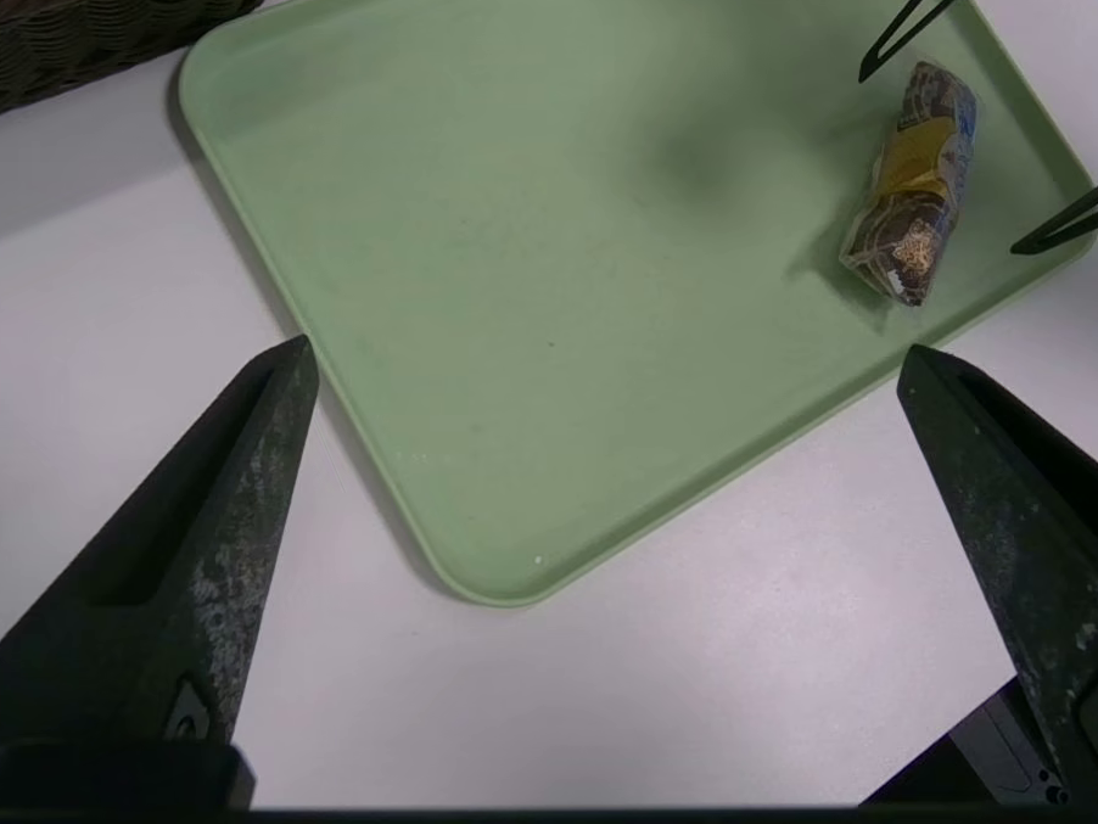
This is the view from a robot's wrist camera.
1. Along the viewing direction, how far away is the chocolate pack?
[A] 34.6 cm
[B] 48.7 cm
[A] 34.6 cm
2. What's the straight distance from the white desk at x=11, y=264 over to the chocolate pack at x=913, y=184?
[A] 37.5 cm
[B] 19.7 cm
[A] 37.5 cm
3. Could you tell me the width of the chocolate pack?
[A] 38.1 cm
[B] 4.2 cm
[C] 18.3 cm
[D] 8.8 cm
[B] 4.2 cm
